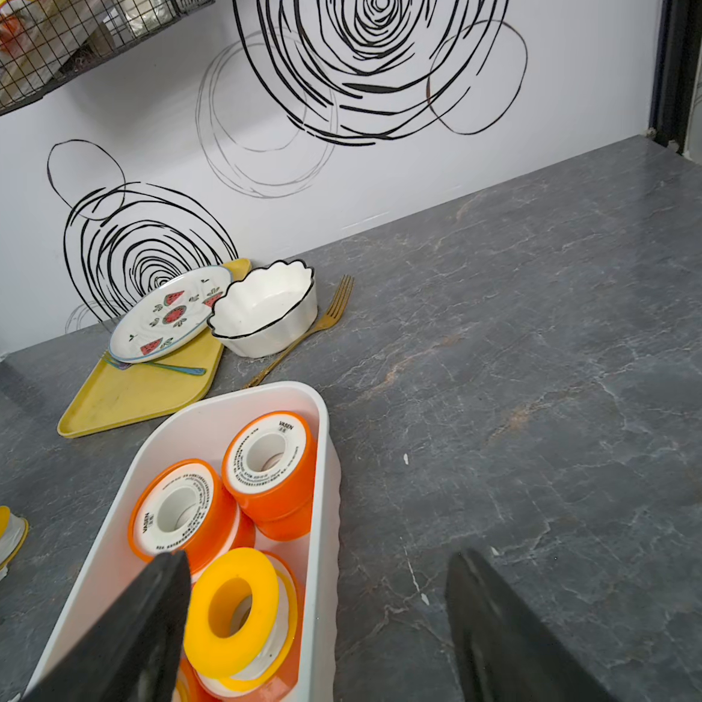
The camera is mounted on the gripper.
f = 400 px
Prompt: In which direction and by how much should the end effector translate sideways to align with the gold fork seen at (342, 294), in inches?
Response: To line the gripper up with the gold fork seen at (342, 294), it needs to move 1.0 in to the right.

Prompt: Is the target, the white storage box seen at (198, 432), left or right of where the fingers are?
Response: Relative to the end effector, the white storage box seen at (198, 432) falls on the left.

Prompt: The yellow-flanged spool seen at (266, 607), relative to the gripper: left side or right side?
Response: The lateral correction needed for the yellow-flanged spool seen at (266, 607) is to the left.

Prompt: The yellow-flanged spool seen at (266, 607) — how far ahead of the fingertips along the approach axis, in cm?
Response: The fingertips would draw even with the yellow-flanged spool seen at (266, 607) after a forward move of 6.8 cm.

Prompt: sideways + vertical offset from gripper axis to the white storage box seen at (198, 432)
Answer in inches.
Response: To center the white storage box seen at (198, 432) on the tool axis, the gripper moves 4.1 in to the left and 5.2 in down.

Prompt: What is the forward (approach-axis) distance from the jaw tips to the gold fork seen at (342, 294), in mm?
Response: The forward distance from the fingertips along the tool axis to the gold fork seen at (342, 294) is 386 mm.

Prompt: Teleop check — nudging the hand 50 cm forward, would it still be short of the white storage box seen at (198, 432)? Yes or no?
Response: no

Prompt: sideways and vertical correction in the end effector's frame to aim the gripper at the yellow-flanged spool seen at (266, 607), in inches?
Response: To line the gripper up with the yellow-flanged spool seen at (266, 607) in its own frame, it should move 1.1 in to the left and 4.8 in down.

